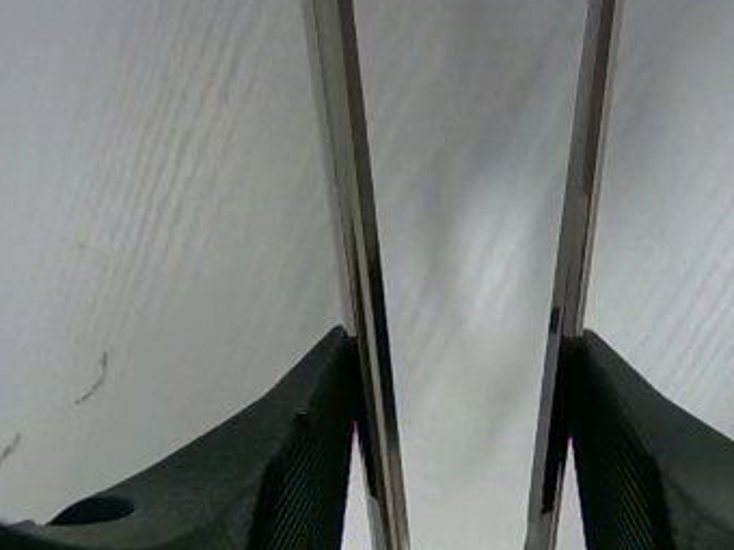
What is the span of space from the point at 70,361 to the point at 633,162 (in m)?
0.14

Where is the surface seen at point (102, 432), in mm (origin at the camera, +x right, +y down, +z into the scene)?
(-67, 40, 229)

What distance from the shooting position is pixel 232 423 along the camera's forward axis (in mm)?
105

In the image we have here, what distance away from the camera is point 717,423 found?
201mm

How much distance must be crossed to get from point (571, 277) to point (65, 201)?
0.375 feet

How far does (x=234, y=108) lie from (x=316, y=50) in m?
0.02

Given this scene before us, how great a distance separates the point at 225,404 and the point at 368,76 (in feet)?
0.30

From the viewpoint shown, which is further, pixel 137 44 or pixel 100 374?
pixel 100 374

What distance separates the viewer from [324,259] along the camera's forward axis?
195mm

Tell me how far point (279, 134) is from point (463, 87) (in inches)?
1.59

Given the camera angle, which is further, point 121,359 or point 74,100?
point 121,359

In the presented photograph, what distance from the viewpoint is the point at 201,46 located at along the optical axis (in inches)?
6.95

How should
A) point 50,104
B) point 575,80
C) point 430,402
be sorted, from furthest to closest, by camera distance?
point 430,402
point 50,104
point 575,80

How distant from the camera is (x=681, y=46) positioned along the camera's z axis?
0.528 feet

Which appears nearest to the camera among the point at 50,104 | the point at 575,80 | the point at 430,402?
the point at 575,80

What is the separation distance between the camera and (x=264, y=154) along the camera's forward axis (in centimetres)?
18.5

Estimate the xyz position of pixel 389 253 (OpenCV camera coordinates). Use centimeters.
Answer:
(0.5, -0.5, 19.2)

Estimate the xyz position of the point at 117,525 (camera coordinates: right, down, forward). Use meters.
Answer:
(-0.020, 0.020, 0.073)

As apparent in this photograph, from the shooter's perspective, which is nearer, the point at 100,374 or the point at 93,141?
the point at 93,141

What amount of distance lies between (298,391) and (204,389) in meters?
0.11

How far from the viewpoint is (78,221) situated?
200 mm

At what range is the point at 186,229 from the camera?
0.20 m

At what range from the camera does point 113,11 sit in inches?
6.93
